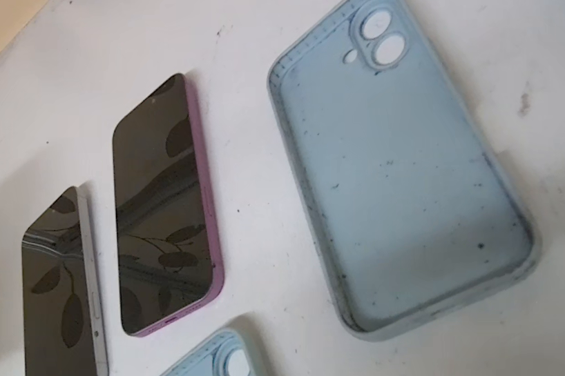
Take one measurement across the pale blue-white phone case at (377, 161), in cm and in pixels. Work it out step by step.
True size ~ 7.5 cm
Opposite edges: (302, 197), (470, 118)
Apparent size = sqrt((470 - 302)**2 + (197 - 118)**2) = 186 px
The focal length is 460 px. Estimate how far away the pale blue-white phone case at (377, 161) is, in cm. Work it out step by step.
Distance = focal length * true size / apparent size = 460 * 7.5 / 186 = 18.5 cm
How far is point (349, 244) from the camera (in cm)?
19.7
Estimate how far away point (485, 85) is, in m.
0.183
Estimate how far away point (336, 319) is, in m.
0.192
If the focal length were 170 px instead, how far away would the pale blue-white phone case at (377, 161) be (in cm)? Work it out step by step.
Distance = focal length * true size / apparent size = 170 * 7.5 / 186 = 6.9 cm
